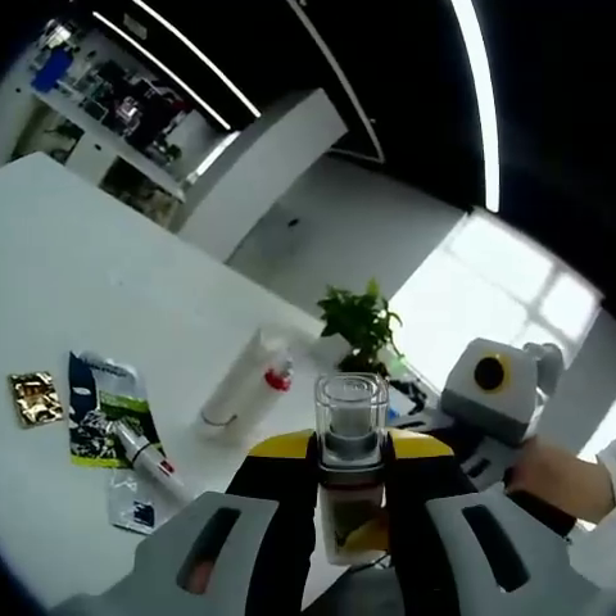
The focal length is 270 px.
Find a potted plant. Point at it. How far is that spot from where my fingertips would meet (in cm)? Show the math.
Where the fingertips would meet: pixel (337, 421), depth ≈ 12.4 cm
Potted plant: pixel (359, 320), depth ≈ 108.5 cm
Forward = object depth - fingertip depth = 108.5 - 12.4 = 96.1 cm
Right of the fingertips ≈ 7.0 cm
Down from the fingertips ≈ -3.7 cm
Distance = √(forward² + right² + down²) = √(96.1² + 7.0² + (-3.7)²) = 96.4 cm
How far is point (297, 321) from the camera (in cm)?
133.4
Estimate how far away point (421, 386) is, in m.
2.211
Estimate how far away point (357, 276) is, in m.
2.765
